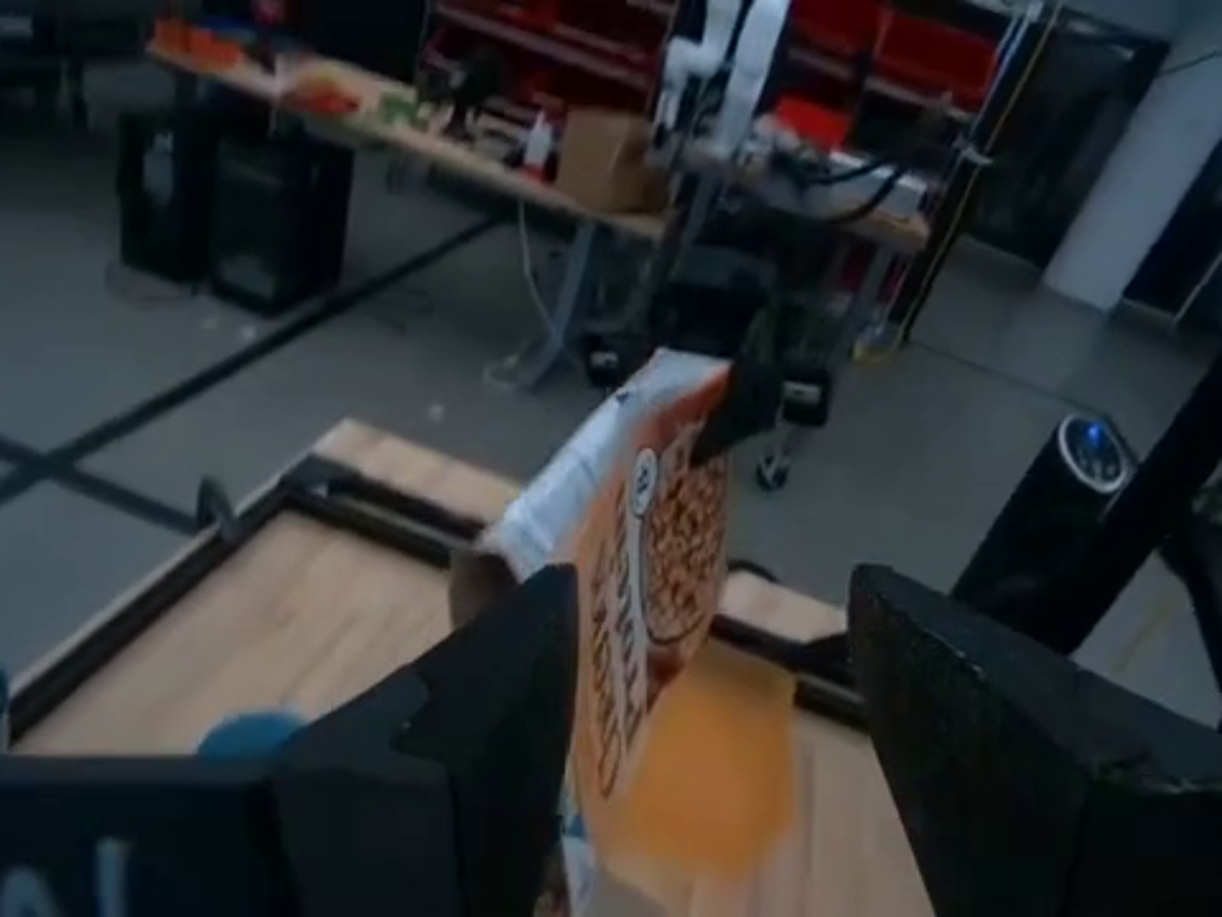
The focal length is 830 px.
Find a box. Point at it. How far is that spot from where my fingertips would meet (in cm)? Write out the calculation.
Where the fingertips would meet: pixel (728, 610), depth ≈ 11.0 cm
Box: pixel (609, 179), depth ≈ 270.9 cm
Forward = object depth − fingertip depth = 270.9 − 11.0 = 259.9 cm
Right of the fingertips ≈ -15.0 cm
Down from the fingertips ≈ -96.2 cm
Total distance = √(forward² + right² + down²) = √(259.9² + (-15.0)² + (-96.2)²) = 277.5 cm
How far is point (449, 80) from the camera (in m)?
3.185
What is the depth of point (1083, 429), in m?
1.345
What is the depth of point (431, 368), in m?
3.071
